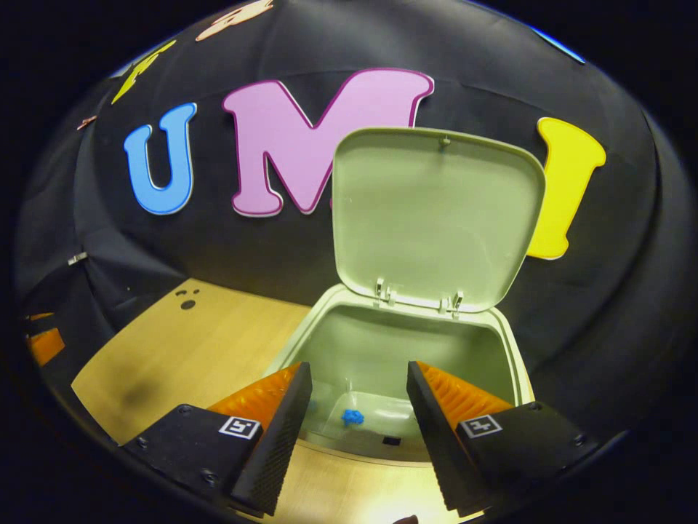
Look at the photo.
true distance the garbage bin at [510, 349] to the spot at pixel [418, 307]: 11.7 cm
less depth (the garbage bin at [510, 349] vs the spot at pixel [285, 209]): the garbage bin at [510, 349]
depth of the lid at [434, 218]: 19.4 cm
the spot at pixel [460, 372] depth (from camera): 26.2 cm
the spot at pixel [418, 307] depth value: 24.8 cm
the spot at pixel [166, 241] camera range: 55.1 cm
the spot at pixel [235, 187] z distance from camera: 38.1 cm
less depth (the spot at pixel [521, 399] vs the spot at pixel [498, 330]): the spot at pixel [521, 399]
